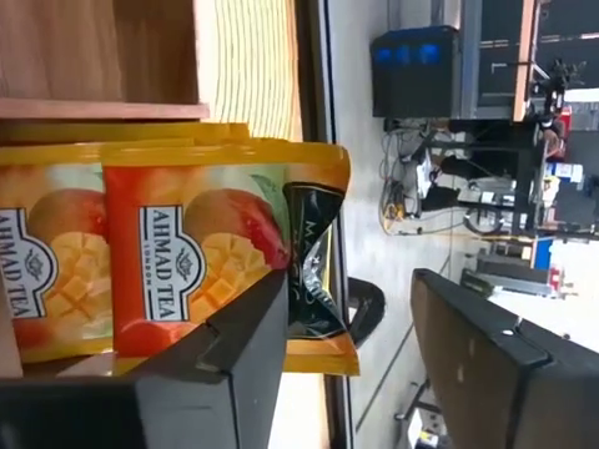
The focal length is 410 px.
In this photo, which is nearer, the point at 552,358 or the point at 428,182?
the point at 552,358

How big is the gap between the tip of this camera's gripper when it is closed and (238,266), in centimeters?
3.3

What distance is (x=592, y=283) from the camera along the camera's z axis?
3.974m

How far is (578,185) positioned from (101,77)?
2.981 meters

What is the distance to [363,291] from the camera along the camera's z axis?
0.378m

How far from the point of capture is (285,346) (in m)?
0.099

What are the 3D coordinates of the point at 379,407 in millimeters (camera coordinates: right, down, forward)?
(687, 1553, 3409)

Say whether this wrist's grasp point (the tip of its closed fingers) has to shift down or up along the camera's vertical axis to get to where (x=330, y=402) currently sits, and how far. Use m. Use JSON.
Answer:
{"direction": "down", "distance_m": 0.144}

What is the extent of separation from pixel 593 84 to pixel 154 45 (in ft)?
13.083

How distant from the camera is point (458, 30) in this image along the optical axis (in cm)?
212.8

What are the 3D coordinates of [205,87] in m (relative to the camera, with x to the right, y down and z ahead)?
(-0.031, -0.045, 0.134)

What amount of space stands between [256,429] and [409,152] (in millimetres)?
3045

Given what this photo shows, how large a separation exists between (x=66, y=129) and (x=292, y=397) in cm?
26.5

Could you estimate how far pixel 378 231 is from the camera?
9.076ft

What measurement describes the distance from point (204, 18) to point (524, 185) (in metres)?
2.998

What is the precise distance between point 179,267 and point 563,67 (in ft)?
9.930

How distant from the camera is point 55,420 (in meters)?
0.034

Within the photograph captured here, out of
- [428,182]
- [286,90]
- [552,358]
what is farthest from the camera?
[428,182]

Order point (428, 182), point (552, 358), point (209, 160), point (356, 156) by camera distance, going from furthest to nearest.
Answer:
point (428, 182) → point (356, 156) → point (209, 160) → point (552, 358)

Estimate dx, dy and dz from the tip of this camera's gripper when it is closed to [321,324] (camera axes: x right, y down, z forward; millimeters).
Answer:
(-10, 10, 5)

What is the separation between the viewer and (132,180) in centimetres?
10.6

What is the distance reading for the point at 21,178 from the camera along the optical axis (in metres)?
0.102

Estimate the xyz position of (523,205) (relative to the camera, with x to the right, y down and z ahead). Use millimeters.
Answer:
(1564, -135, 2738)

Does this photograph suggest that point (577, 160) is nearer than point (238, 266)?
No

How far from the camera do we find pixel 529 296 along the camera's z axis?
4339 mm

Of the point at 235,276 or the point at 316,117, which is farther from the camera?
the point at 316,117

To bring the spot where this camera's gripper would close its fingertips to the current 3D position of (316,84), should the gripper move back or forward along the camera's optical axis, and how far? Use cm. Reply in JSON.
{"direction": "forward", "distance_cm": 15.8}
